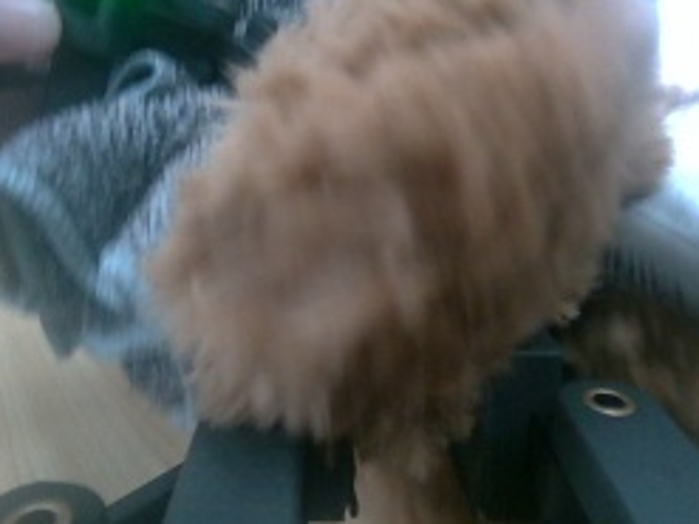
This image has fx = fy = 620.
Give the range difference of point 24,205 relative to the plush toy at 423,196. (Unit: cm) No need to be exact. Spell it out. five centimetres
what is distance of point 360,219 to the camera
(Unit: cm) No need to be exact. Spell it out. seven centimetres
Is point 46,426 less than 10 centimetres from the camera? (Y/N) N
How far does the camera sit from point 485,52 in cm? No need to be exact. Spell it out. eight centimetres
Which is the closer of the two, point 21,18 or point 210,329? point 210,329
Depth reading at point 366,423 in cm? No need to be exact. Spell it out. eight centimetres
